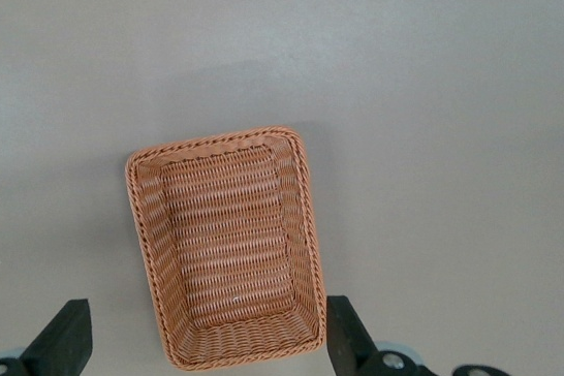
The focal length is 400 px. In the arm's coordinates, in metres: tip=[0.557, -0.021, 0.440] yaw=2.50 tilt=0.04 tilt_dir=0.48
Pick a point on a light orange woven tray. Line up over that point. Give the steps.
Light orange woven tray: at (220, 202)
Going straight down, the gripper lands at: (231, 154)
Gap right in the picture ≈ -0.017 m
Gap up in the picture ≈ -0.073 m
Picture right, in the arm's axes = (cos(yaw), sin(yaw)) = (cos(2.50), sin(2.50)) = (-0.801, 0.598)
Picture up, in the arm's axes = (-sin(yaw), cos(yaw)) = (-0.598, -0.801)
Move = gap right × picture right + gap up × picture up = -0.017 × (-0.801, 0.598) + (-0.073) × (-0.598, -0.801) = (0.057, 0.048) m
Goal = tip + move = (0.557, -0.021) + (0.057, 0.048) = (0.614, 0.027) m
Length of the move = √(0.057² + 0.048²) = 0.075 m
Lined up before the move (within 0.02 m)? 0.075 ≥ 0.02, so no
